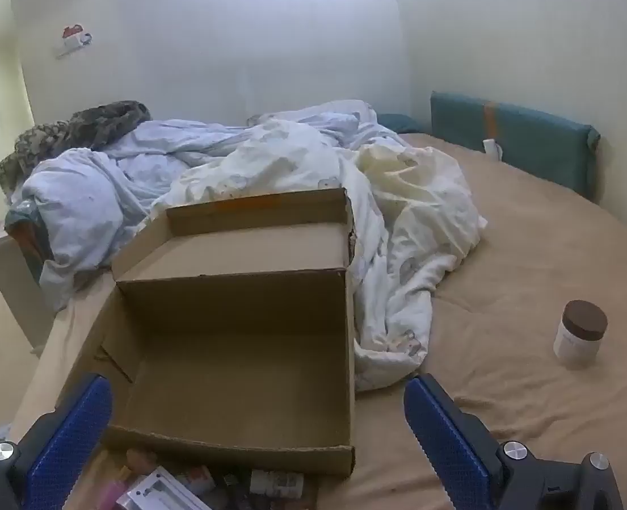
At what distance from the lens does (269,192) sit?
502mm

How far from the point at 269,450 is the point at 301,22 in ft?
5.99

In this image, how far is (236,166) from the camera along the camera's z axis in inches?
21.70

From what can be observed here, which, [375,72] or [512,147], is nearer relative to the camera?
[512,147]

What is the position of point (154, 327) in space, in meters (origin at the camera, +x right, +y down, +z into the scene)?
(-0.210, 0.096, 0.421)

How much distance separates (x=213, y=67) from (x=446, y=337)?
1637 mm

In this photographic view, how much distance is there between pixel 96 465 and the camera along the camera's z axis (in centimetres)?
27.9

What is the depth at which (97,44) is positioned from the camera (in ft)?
4.22

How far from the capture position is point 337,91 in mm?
1691

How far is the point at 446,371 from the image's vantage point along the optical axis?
0.38m

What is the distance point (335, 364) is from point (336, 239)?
0.489 feet

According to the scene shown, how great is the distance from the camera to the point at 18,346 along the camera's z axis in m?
1.13

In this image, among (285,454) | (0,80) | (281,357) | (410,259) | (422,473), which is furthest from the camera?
(0,80)

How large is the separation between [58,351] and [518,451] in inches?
24.49

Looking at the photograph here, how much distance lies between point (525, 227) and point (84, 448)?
848mm

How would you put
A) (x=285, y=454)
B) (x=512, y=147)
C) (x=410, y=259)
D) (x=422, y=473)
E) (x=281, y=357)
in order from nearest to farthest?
(x=285, y=454), (x=422, y=473), (x=281, y=357), (x=410, y=259), (x=512, y=147)

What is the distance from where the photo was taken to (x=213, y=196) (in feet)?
1.72

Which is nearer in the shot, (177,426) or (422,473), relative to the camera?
(422,473)

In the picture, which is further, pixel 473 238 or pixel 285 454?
pixel 473 238

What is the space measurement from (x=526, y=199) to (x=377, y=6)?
134.9cm

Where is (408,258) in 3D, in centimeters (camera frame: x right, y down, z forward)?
(13.2, 0.3, 47.0)

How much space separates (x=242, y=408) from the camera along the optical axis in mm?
341

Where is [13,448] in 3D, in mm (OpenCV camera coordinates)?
(-67, 44, 48)
